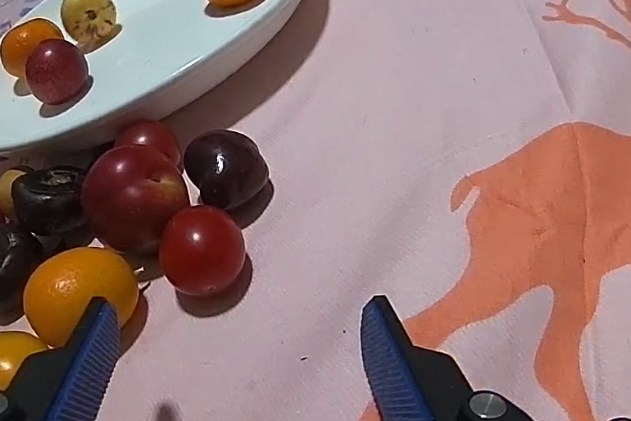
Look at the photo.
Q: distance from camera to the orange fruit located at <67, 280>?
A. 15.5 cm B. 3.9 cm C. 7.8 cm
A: A
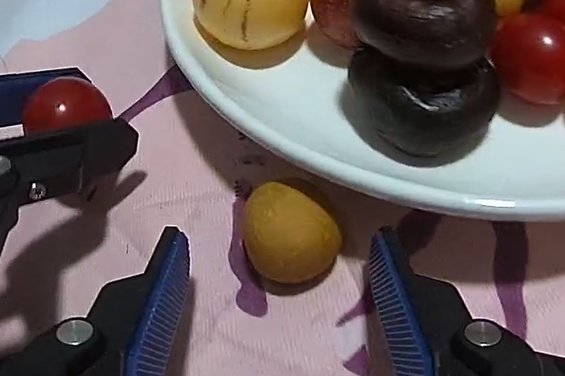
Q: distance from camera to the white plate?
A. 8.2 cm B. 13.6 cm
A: B
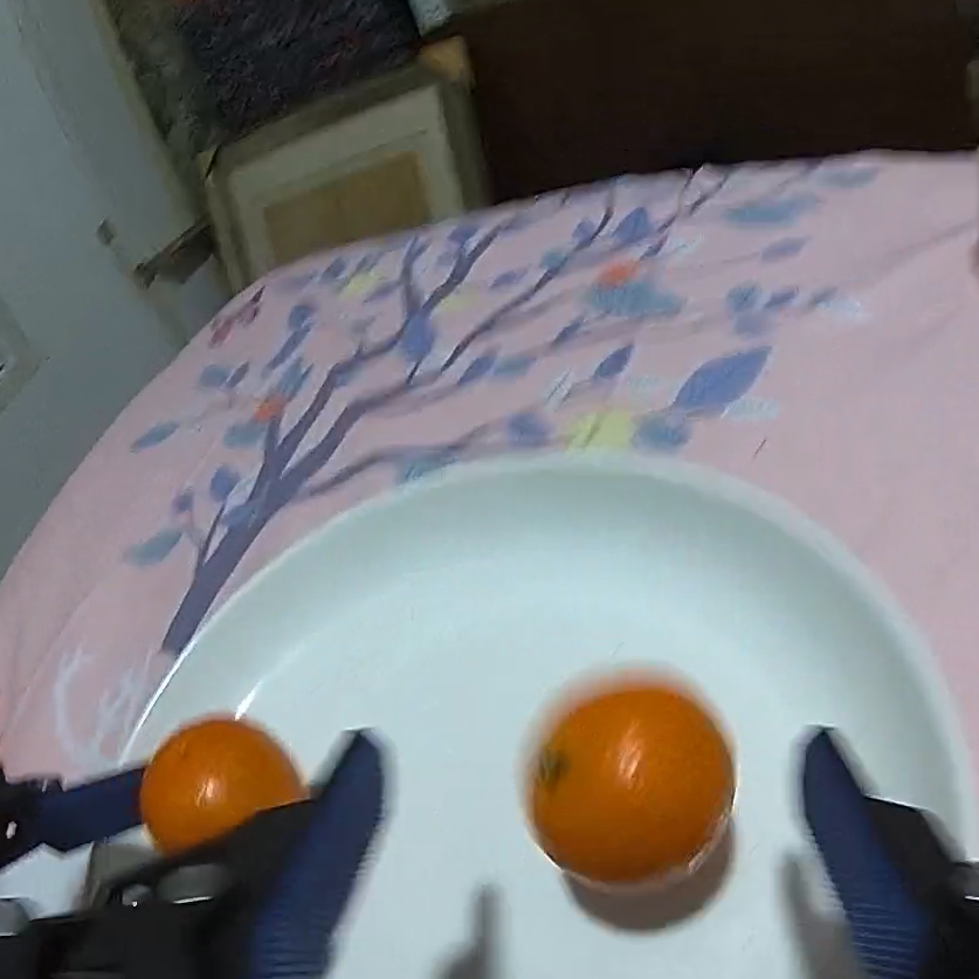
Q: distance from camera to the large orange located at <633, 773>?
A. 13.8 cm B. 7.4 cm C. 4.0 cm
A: A
